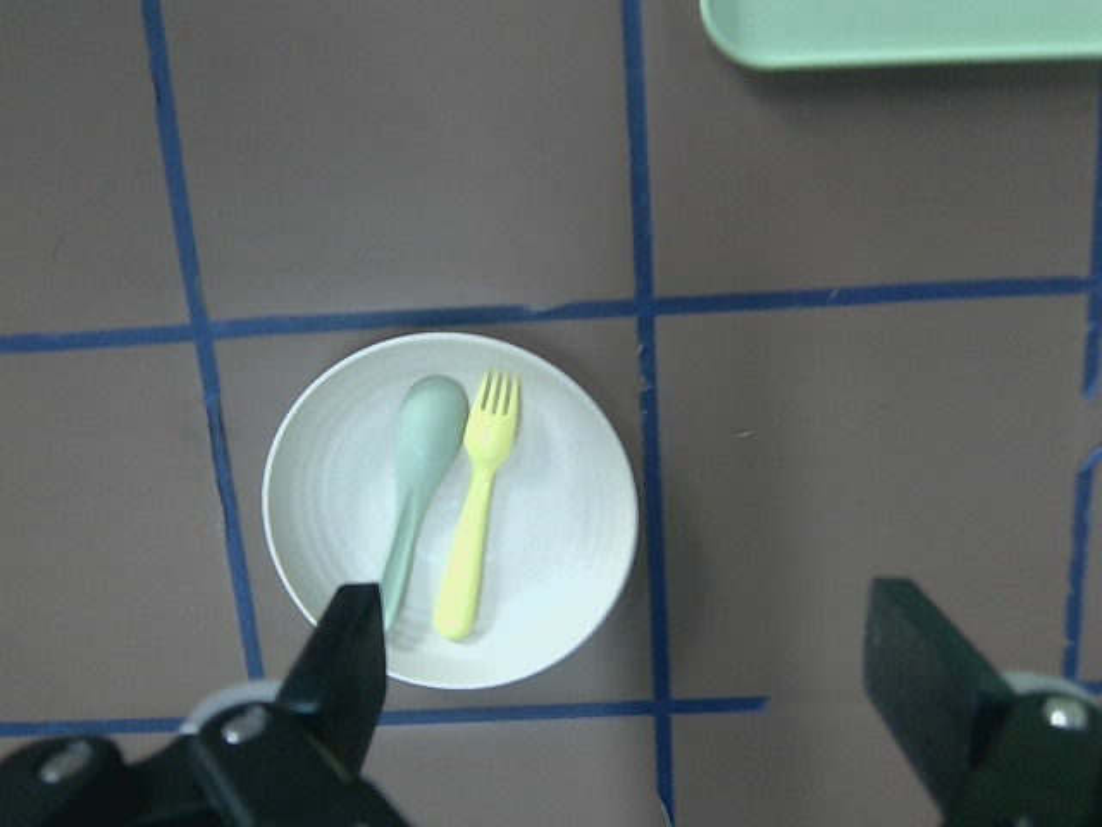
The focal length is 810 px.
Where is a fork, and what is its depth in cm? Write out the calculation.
Location: (491, 422)
Endpoints: (449, 637), (502, 372)
Apparent span = √((502 - 449)² + (637 - 372)²) = 270 px
Real span ≈ 15.2 cm
Depth = focal length · real span / apparent span = 810 · 15.2 / 270 = 45.6 cm
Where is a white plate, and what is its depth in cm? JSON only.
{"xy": [563, 512], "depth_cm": 45.0}
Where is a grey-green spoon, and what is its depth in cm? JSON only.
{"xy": [434, 409], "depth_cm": 42.3}
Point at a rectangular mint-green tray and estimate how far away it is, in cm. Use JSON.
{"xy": [760, 33], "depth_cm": 39.5}
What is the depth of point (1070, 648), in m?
0.47
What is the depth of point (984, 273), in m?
0.42
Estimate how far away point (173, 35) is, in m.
0.40
